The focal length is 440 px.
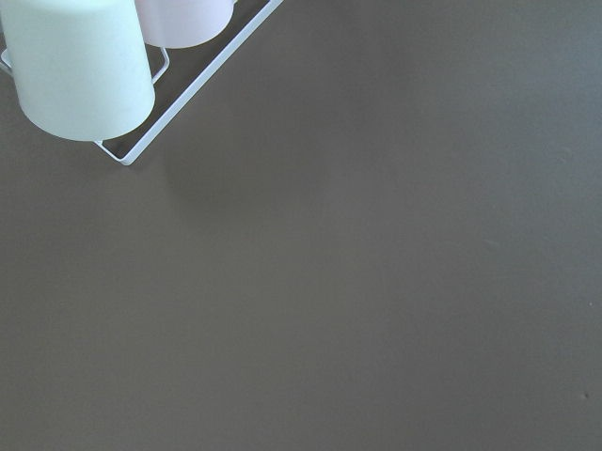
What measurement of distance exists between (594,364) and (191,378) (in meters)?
0.309

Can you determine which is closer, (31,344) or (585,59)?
(31,344)

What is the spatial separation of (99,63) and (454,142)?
25.8 centimetres

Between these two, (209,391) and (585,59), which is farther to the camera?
(585,59)

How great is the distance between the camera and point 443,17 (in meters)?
0.357

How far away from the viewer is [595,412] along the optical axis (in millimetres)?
336

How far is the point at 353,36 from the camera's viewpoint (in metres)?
0.352

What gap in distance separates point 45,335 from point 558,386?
38.8cm

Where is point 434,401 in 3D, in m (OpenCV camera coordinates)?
(0.099, 0.130, 0.327)

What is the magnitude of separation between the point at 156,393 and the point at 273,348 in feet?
0.298

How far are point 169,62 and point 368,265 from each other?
220 mm

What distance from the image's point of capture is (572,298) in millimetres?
340

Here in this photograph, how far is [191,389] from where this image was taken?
0.321 metres

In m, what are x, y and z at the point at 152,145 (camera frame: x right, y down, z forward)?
(-0.114, -0.064, 0.337)

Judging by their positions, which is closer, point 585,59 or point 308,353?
point 308,353

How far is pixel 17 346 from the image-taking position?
32.0 centimetres

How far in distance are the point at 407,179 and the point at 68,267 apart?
266mm

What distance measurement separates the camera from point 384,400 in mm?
326

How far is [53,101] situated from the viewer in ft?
0.714

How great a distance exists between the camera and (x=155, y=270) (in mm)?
328

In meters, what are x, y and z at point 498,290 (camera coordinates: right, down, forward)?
(0.152, 0.048, 0.337)
